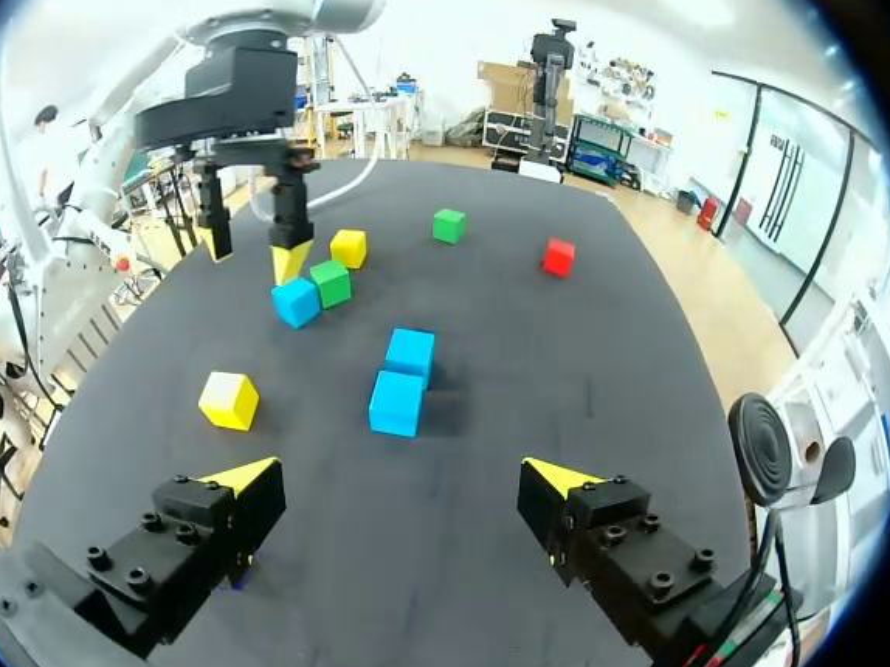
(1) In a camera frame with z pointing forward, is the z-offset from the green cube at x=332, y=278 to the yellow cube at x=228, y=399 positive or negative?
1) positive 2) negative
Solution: 2
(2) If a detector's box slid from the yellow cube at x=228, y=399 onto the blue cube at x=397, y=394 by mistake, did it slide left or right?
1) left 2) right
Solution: 2
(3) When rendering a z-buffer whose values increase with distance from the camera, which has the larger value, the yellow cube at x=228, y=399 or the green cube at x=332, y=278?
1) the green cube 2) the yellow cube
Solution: 1
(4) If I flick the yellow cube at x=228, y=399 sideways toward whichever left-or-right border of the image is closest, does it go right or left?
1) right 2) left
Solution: 2
